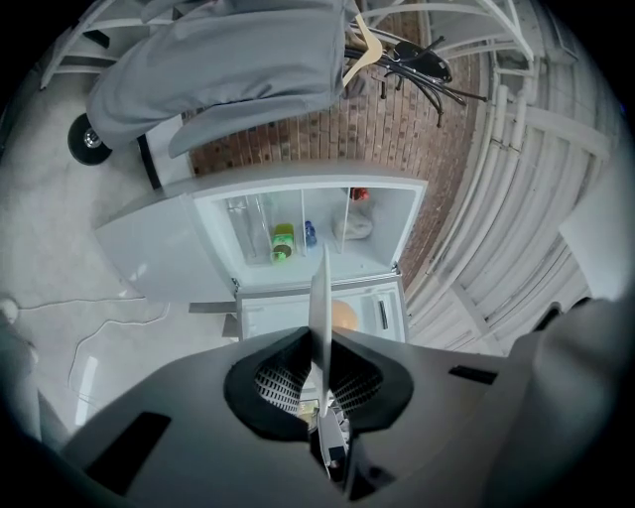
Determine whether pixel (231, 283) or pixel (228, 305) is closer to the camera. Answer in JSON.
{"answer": "pixel (231, 283)"}

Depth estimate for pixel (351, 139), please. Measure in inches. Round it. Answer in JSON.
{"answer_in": 30}

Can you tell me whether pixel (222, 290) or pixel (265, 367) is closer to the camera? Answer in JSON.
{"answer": "pixel (265, 367)"}

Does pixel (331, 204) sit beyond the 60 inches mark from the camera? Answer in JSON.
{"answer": false}

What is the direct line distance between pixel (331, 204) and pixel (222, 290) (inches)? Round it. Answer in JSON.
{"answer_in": 30}

